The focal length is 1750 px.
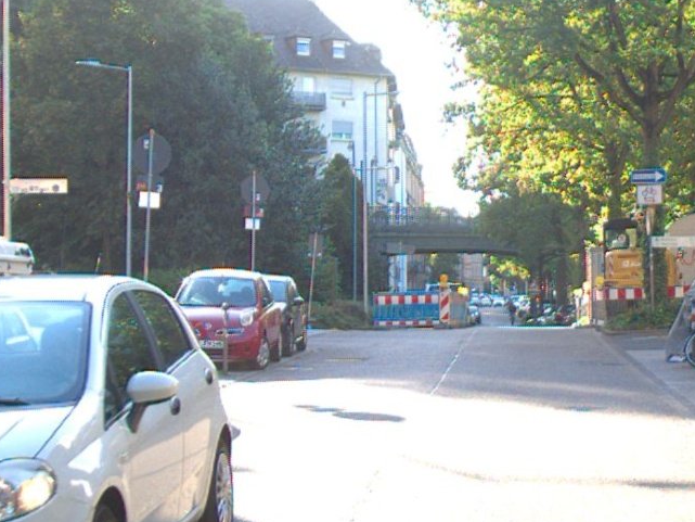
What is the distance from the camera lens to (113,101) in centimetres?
5701

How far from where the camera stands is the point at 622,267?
150 feet

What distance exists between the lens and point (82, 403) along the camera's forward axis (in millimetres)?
7528

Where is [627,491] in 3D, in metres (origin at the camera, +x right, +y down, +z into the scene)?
(1.92, 1.51, 11.88)

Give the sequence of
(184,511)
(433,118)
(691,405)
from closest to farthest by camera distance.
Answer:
(184,511)
(691,405)
(433,118)

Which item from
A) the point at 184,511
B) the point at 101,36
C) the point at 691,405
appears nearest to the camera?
the point at 184,511

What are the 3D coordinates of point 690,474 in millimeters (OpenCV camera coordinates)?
(2559, 1530, 12943)

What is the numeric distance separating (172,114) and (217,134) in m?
1.99

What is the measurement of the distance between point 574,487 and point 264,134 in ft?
150

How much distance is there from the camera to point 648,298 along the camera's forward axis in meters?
40.4

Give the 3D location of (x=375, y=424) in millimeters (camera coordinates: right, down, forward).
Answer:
(288, 1547, 17432)

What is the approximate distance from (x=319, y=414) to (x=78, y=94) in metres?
39.6

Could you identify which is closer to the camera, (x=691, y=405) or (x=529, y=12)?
(x=691, y=405)

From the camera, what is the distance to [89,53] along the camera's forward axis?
57925 mm

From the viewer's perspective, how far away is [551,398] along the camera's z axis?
20399 millimetres

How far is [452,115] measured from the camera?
55.3 meters

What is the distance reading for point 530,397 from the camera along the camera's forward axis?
2090cm

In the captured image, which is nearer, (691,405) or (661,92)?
(691,405)

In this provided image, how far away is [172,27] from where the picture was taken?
5911 centimetres

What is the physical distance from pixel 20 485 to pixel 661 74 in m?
35.1

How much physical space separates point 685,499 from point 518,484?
4.44ft

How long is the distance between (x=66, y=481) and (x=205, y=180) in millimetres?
50297
